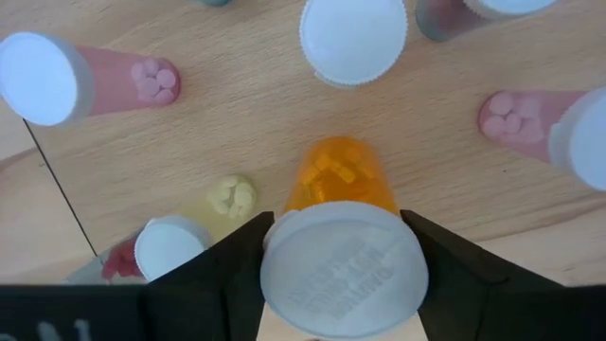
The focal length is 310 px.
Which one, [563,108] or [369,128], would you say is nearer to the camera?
[563,108]

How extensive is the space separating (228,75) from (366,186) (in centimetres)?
8.6

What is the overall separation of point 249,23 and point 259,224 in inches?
3.68

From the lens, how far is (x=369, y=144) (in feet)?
0.47

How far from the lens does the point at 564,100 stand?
85mm

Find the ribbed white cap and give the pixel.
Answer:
(343, 260)

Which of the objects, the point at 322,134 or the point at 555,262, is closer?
the point at 322,134

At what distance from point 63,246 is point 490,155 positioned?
30.6 cm

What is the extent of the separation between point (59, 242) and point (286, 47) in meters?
0.24

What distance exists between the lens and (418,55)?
5.13 inches

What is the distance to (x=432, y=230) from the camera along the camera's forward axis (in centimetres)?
8.7

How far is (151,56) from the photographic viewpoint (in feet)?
0.48

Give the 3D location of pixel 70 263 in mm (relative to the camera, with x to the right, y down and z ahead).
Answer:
(-194, 74, 248)

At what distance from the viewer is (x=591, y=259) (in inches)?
7.47

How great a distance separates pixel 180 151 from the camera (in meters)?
0.16

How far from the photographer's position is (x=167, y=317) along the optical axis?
0.04 metres

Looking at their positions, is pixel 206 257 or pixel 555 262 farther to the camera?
pixel 555 262

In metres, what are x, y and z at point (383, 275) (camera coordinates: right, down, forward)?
(0.019, 0.026, 0.077)
